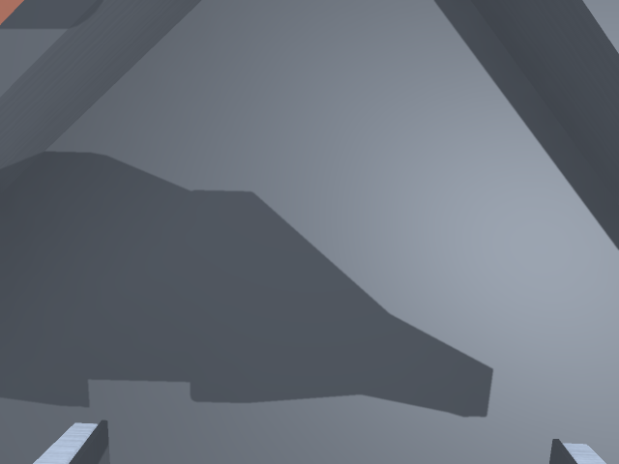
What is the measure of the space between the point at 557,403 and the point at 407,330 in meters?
0.048

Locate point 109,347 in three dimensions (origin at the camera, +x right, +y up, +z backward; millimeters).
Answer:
(-55, -32, -138)

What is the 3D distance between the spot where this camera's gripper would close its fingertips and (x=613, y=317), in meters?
0.085

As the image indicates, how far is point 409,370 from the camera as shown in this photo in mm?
139

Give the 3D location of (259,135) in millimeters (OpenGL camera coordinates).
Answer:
(-12, 24, -125)

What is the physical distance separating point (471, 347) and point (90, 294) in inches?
4.09

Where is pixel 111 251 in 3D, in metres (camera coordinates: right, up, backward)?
(-0.052, -0.005, -0.132)

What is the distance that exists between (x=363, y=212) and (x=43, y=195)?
0.268 feet

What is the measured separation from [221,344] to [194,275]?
21 millimetres

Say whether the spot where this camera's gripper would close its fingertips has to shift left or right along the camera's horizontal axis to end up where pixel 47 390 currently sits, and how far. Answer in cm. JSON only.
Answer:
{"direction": "left", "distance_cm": 7.7}

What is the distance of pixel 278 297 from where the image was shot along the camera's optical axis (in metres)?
0.134

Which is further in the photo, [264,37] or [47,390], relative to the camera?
[47,390]

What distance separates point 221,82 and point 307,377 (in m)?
0.081

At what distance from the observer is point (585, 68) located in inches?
3.75

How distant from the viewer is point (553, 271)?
132 mm

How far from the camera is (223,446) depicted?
0.145 metres

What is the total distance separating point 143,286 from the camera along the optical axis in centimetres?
13.4

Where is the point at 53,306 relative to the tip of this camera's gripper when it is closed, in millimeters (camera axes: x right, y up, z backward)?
(-73, 32, -17)

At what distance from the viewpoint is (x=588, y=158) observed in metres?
0.124

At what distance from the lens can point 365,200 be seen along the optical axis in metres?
0.128

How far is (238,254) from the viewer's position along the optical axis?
5.19 inches

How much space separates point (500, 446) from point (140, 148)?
12.9 cm
